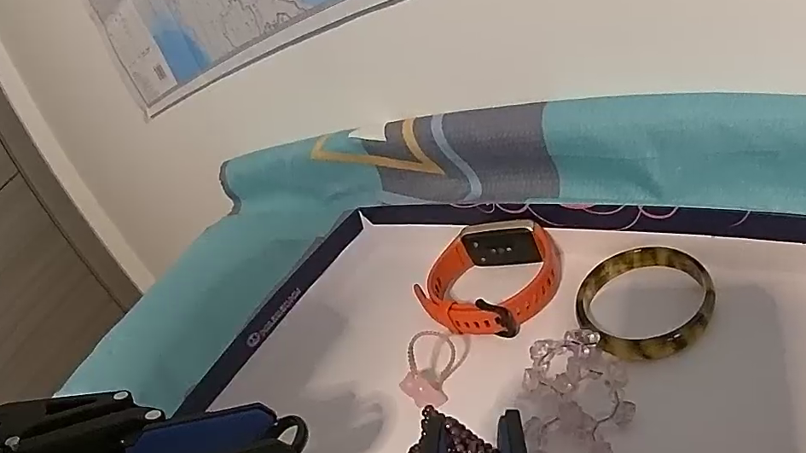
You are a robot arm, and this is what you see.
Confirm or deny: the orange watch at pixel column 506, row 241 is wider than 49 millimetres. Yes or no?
yes
